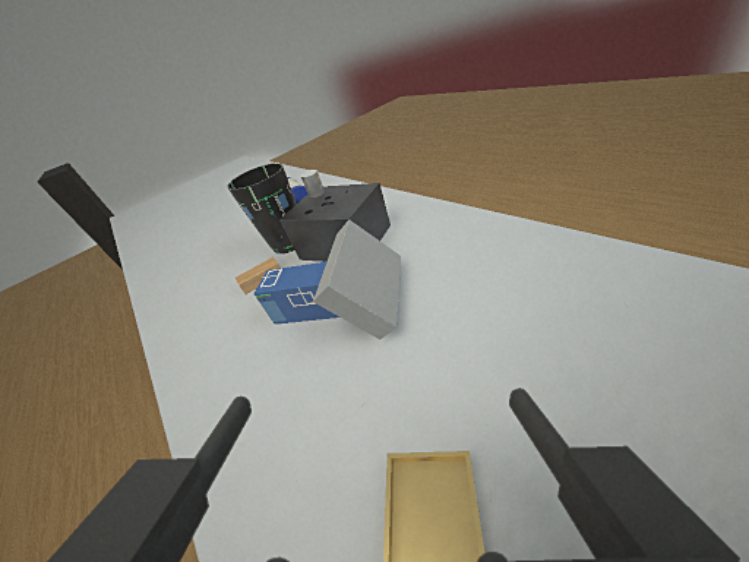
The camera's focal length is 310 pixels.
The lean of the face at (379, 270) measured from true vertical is 38 deg.
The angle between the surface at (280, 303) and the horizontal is 90 deg.
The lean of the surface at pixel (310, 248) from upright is 0 deg.
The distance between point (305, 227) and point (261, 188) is 92 millimeters.
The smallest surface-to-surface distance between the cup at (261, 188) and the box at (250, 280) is 36 millimeters.
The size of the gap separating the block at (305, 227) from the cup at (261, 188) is 14 millimeters.
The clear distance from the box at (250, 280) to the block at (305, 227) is 35 millimeters.
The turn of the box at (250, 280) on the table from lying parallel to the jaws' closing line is 33 deg.
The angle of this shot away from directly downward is 52 deg.
